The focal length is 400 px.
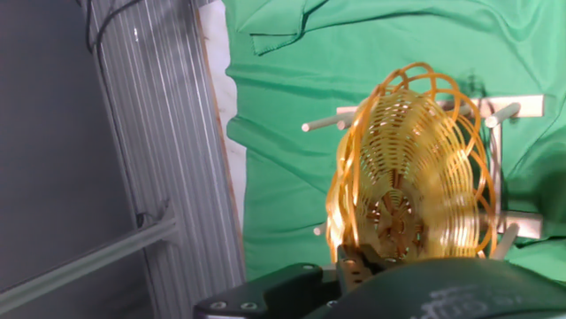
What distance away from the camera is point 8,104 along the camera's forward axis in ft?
2.849

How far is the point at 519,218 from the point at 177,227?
2.015 feet

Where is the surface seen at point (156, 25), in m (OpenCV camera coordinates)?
(-0.227, -0.232, 0.687)

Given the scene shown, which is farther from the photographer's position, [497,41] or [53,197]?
[53,197]

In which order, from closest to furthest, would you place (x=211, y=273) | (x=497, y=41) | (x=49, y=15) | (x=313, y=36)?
(x=497, y=41), (x=313, y=36), (x=211, y=273), (x=49, y=15)

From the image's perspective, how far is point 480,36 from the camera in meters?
0.382

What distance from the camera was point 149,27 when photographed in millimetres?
699

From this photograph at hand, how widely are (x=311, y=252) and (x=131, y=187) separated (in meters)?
0.487

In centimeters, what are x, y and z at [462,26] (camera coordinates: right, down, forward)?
(16.8, -13.1, 39.0)

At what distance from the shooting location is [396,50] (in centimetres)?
43.7

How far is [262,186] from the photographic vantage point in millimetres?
616

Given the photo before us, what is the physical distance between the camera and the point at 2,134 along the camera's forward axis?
86.3 cm

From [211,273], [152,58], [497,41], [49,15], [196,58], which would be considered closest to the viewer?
[497,41]

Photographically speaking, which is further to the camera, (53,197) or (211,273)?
(53,197)

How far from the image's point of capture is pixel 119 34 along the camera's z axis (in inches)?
29.99

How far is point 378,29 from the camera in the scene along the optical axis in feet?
1.455

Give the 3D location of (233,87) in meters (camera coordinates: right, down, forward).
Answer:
(-0.084, -0.113, 0.610)

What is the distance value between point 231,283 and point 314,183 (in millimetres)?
306

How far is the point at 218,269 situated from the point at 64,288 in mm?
517

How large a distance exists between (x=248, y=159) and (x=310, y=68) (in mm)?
186

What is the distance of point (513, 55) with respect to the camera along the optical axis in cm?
36.7

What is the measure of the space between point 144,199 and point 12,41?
1.473 ft

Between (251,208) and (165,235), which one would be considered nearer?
(251,208)
